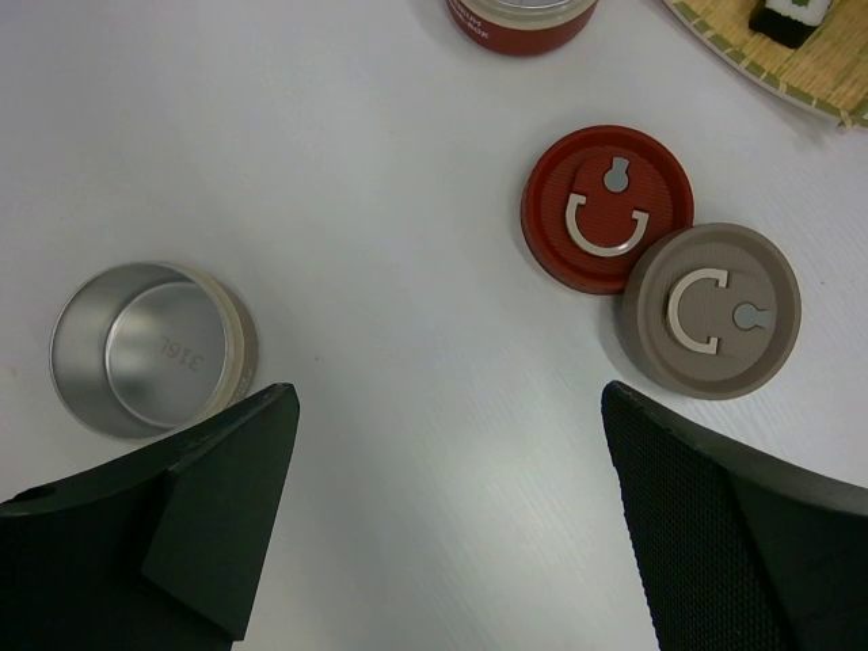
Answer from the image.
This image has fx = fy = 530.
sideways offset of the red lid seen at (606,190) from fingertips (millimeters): right by 110
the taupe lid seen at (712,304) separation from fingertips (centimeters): 26
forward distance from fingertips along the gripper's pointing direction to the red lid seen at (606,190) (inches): 9
